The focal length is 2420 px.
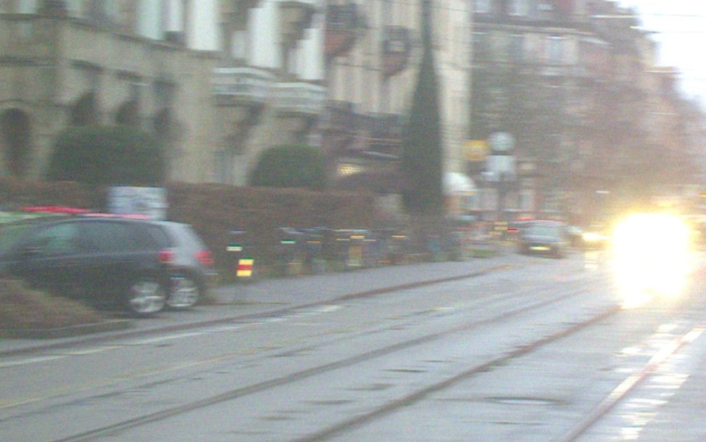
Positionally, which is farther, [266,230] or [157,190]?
[266,230]

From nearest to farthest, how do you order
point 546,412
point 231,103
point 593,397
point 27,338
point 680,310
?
point 546,412 → point 593,397 → point 27,338 → point 680,310 → point 231,103

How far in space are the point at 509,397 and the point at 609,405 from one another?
903 mm

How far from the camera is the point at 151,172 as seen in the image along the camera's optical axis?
45749 mm

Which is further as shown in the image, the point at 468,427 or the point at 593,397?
the point at 593,397

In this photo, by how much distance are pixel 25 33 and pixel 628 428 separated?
1342 inches

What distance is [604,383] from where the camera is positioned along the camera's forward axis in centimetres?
2230

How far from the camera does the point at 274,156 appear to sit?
61.8 m

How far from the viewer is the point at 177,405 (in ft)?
60.9

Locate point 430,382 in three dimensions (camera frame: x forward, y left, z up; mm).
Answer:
(21787, -694, -1443)

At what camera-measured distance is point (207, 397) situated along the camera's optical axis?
19510 mm

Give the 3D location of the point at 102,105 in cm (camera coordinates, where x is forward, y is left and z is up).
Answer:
(5646, 583, 268)

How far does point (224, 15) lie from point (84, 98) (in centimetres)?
1887

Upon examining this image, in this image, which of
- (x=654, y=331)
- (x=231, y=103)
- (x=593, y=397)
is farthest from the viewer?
(x=231, y=103)

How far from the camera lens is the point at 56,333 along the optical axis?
93.7 feet

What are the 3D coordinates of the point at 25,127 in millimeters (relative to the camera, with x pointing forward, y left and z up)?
(51144, 6920, 1968)

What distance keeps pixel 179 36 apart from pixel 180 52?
47 cm

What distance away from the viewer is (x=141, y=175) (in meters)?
45.7

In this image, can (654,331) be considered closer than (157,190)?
Yes

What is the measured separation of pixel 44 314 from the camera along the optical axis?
28.7 meters

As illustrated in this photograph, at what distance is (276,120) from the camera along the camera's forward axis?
2826 inches

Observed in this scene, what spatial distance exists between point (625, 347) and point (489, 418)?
10584 millimetres

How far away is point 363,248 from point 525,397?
3906 cm
